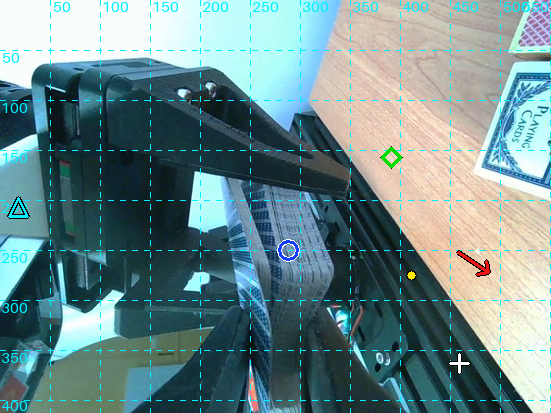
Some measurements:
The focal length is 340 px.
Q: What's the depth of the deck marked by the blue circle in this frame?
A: Roughly 8.4 centimeters
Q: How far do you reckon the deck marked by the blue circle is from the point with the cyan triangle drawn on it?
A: Roughly 9.0 centimeters
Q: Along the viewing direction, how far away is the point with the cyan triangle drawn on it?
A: Roughly 10.7 centimeters
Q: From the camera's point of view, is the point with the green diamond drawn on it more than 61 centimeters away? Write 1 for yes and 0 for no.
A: 0
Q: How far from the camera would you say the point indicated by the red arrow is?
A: Roughly 21.1 centimeters
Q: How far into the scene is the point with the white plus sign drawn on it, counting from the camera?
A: Roughly 23.9 centimeters
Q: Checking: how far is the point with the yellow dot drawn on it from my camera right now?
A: Roughly 29.5 centimeters
